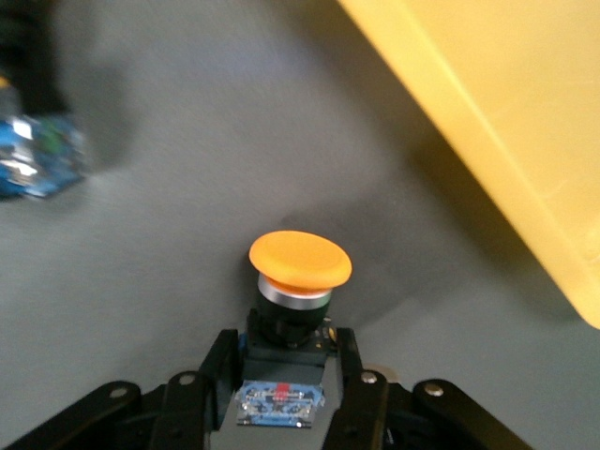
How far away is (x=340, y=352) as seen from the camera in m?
0.138

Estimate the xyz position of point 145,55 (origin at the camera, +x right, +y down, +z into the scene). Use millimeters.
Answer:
(-58, -63, 132)

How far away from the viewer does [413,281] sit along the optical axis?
182 mm

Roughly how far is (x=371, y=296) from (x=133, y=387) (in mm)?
112

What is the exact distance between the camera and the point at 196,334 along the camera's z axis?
6.82 inches

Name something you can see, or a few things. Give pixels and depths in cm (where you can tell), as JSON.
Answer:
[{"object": "yellow tray", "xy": [487, 112]}, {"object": "orange cap", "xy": [301, 258], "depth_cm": 13.3}]

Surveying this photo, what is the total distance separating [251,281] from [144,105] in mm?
87

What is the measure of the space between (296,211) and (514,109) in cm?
10.7

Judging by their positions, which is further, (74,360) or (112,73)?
(74,360)

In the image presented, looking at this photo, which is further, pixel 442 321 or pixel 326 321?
pixel 442 321

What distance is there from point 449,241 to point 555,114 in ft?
0.243

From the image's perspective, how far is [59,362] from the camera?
0.167 m

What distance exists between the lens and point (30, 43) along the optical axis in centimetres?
11.5

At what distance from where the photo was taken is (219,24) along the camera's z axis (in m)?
0.133

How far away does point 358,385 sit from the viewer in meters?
0.113

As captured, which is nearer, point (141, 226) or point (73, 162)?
point (73, 162)

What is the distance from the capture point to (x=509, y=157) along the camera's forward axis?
0.136m

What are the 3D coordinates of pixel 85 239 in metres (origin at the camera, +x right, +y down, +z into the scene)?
(-0.091, 0.005, 0.151)
